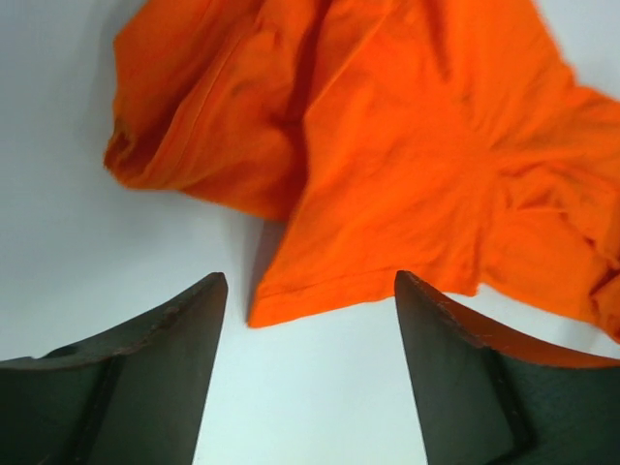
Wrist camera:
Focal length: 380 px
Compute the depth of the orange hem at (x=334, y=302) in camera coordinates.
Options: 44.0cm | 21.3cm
21.3cm
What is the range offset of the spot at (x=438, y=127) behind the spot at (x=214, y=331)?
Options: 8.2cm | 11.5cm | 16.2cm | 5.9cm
8.2cm
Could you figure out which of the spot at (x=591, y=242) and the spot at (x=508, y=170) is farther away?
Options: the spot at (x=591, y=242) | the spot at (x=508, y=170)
the spot at (x=591, y=242)
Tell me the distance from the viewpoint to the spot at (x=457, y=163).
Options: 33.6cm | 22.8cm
22.8cm
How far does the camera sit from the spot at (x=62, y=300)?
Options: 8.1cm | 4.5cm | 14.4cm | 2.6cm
14.4cm
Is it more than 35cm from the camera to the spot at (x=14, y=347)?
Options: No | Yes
No
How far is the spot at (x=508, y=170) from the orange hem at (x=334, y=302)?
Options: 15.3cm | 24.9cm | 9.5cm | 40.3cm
15.3cm
